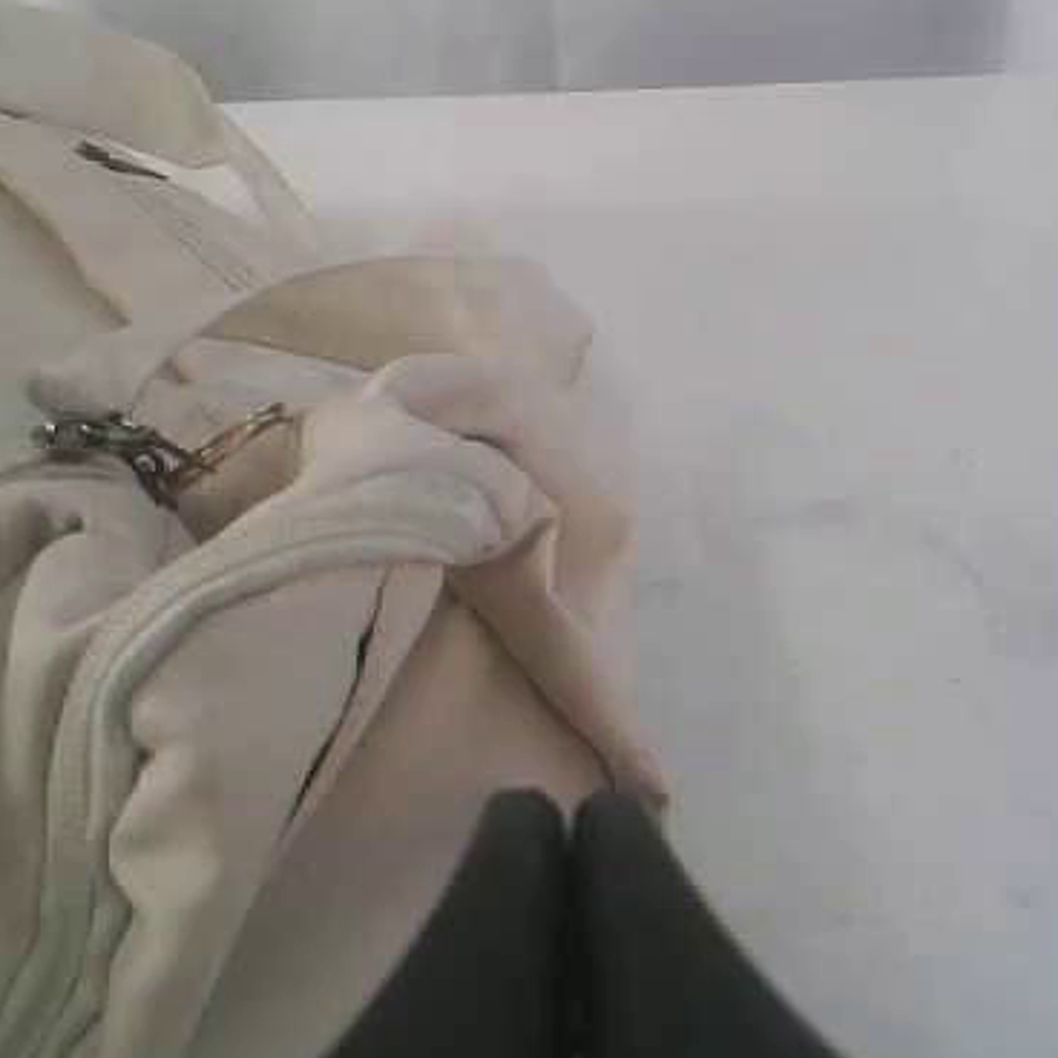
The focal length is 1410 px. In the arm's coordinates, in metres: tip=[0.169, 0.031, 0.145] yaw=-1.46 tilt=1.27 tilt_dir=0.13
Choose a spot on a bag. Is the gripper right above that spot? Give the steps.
Bag: at (122, 628)
Going straight down, the gripper lands: below the picture
Offset right in the picture ≈ -0.065 m
Offset up in the picture ≈ 0.084 m
Picture right, in the arm's axes = (cos(yaw), sin(yaw)) = (cos(-1.46), sin(-1.46)) = (0.111, -0.994)
Picture up, in the arm's axes = (-sin(yaw), cos(yaw)) = (0.994, 0.111)
Move = offset right * picture right + offset up * picture up = -0.065 * (0.111, -0.994) + 0.084 * (0.994, 0.111) = (0.076, 0.074) m
Target = tip + move = (0.169, 0.031) + (0.076, 0.074) = (0.245, 0.105) m
Distance to move = sqrt(0.076^2 + 0.074^2) = 0.106 m
Lined up (within 0.02 m)? 0.106 >= 0.02, so no
